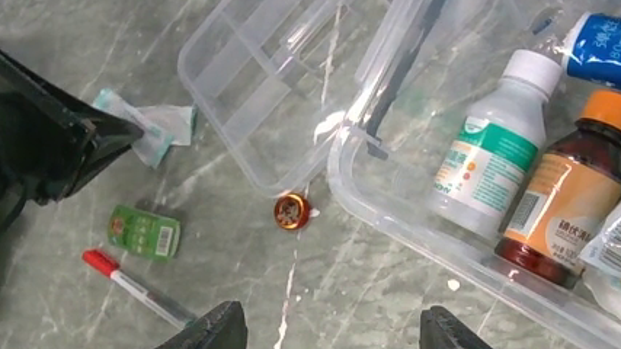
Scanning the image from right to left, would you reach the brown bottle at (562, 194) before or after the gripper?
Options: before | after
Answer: before
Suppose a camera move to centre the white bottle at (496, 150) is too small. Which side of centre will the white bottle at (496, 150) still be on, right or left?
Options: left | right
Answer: right
